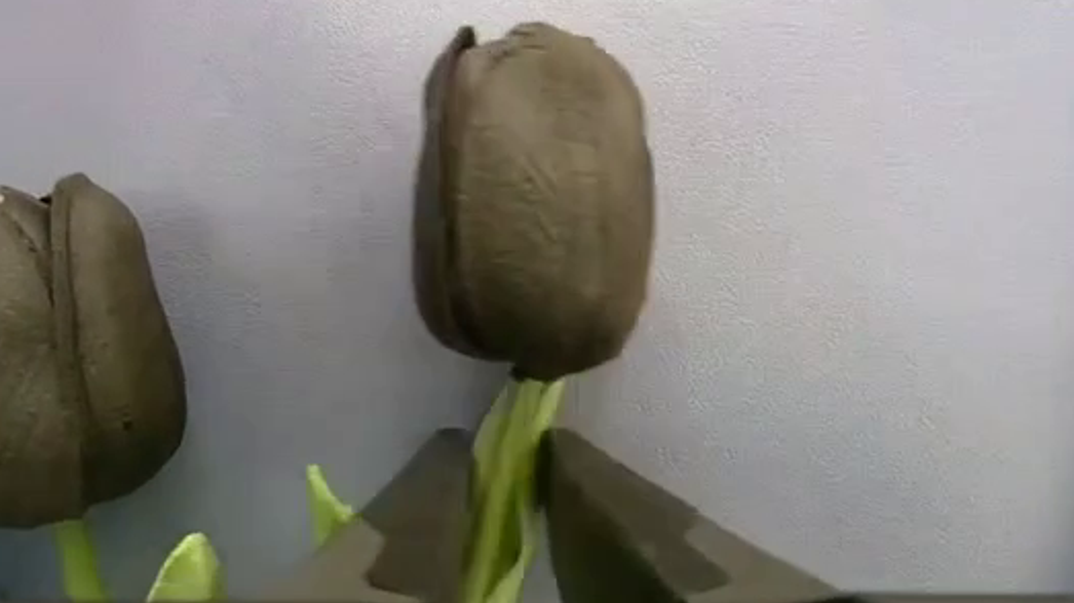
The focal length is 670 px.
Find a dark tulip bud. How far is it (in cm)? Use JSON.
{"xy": [40, 411], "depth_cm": 8.4}
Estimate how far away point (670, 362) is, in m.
0.110
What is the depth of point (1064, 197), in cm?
10.8
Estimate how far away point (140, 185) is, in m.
0.114
